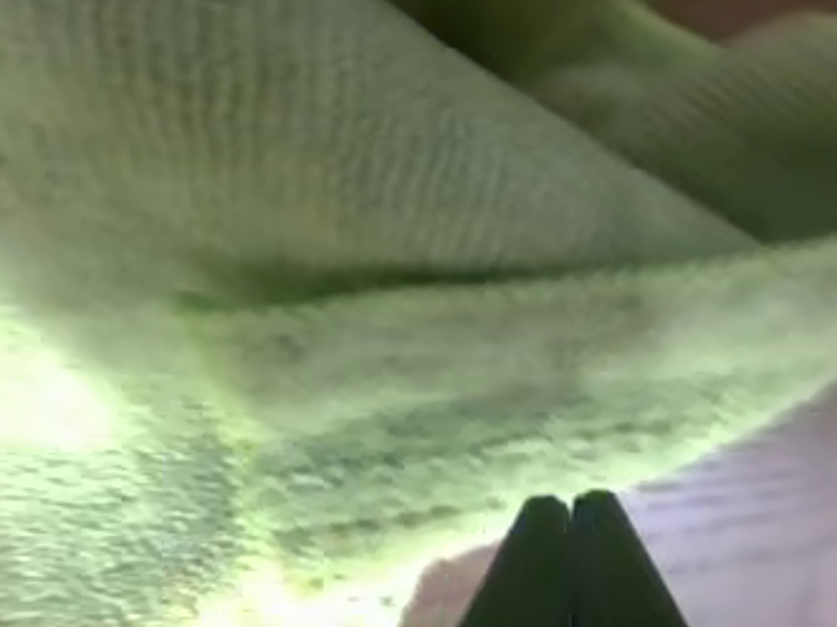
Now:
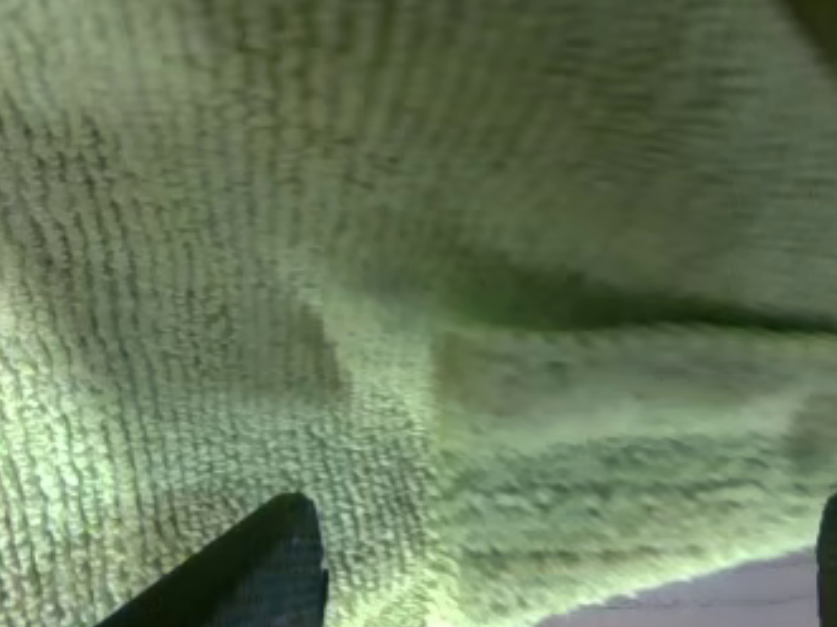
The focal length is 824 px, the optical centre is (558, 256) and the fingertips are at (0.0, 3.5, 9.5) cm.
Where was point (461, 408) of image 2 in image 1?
[228, 395]
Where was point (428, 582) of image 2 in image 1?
[253, 571]
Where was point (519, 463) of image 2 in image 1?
[306, 443]
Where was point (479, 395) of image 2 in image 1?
[231, 379]
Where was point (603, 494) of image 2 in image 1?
[393, 462]
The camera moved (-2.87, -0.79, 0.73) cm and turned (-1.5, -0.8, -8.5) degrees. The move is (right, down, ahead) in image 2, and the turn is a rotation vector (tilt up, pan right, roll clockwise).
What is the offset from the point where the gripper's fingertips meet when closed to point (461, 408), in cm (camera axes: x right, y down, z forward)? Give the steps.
In image 1: (228, 395)
Lens distortion: small
Corrected for the turn = (228, 395) rotated by (1.5, 0.8, 8.5) degrees = (227, 323)
Disparity in x = 227 - 461 = -234 px
Pixels from centre = 227 - 558 = -331 px
Depth = (focal length * move right - pixels from centre * move ahead) / disparity = (824 * (-2.87) - (-331) * 0.73) / (-234) = (-2364.88 - (-241.63)) / (-234) = -2123.25 / (-234) = 9.1 cm
Right of the camera = (x - centre x) * depth / focal length = (461 - 558) * 9.1 / 824 = -1.1 cm
Down from the camera = (y - centre y) * depth / focal length = (408 - 256) * 9.1 / 824 = 1.7 cm
From the fingertips = (right, down, depth) - fingertips = (-1.1, 1.7, 9.1) - (0.0, 3.5, 9.5) = (-1.1, -1.8, -0.4) cm
Would the fingertips close on that exact spot? no
